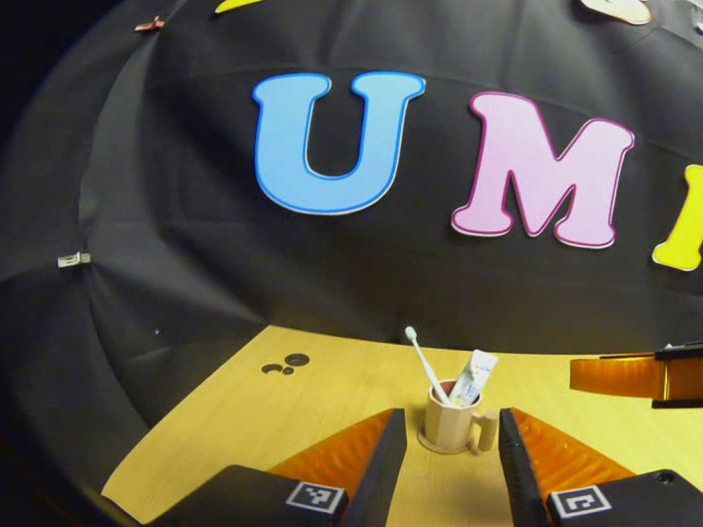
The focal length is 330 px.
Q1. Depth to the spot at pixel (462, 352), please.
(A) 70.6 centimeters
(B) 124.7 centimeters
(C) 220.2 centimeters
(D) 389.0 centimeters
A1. (A) 70.6 centimeters

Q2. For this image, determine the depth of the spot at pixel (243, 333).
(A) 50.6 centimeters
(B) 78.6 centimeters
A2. (B) 78.6 centimeters

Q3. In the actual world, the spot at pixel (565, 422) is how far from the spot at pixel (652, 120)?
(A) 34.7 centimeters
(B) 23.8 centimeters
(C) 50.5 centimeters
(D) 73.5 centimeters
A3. (D) 73.5 centimeters

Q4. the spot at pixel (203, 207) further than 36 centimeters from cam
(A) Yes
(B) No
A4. (A) Yes

